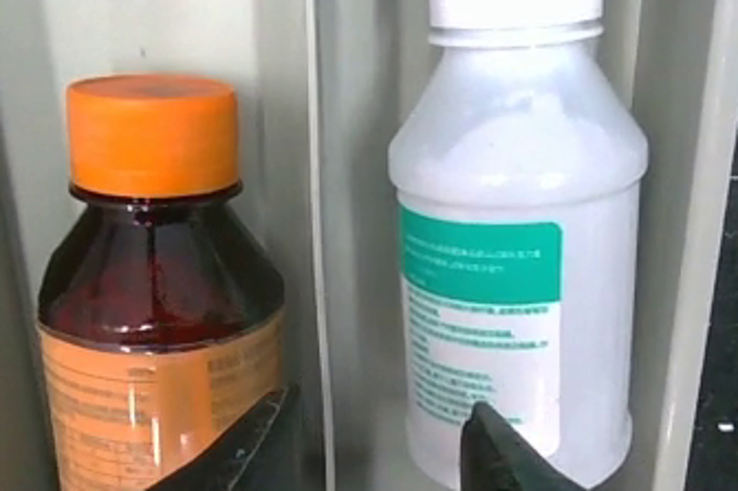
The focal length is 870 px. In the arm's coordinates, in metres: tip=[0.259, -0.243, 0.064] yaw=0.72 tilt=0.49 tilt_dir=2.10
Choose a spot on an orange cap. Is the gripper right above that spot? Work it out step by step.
Orange cap: at (153, 133)
Going straight down, the gripper lands at: (361, 320)
Error right in the image ~ -0.035 m
Error up in the image ~ 0.049 m
Image right, in the arm's axes = (cos(yaw), sin(yaw)) = (cos(0.72), sin(0.72)) = (0.752, 0.659)
Image up, in the arm's axes = (-sin(yaw), cos(yaw)) = (-0.659, 0.752)
Move = error right * image right + error up * image up = -0.035 * (0.752, 0.659) + 0.049 * (-0.659, 0.752) = (-0.059, 0.014) m
New position = tip + move = (0.259, -0.243) + (-0.059, 0.014) = (0.200, -0.229) m
Distance to move = sqrt((-0.059)**2 + 0.014**2) = 0.061 m
Lined up (within 0.02 m)? 0.061 >= 0.02, so no
